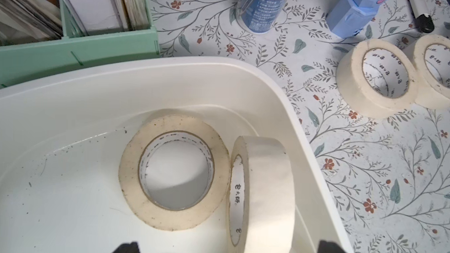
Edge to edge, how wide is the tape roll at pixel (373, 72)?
about 0.119 metres
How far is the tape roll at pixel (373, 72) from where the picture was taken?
about 0.381 metres
